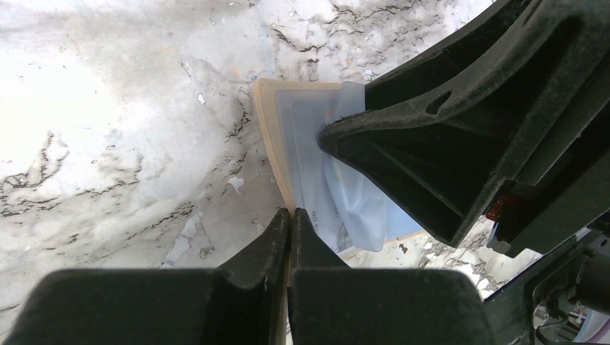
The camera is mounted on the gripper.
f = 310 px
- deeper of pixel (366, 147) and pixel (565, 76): pixel (366, 147)
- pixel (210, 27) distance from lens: 5.6 inches
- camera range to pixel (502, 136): 3.3 inches
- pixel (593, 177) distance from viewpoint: 3.1 inches
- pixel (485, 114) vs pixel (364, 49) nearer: pixel (485, 114)
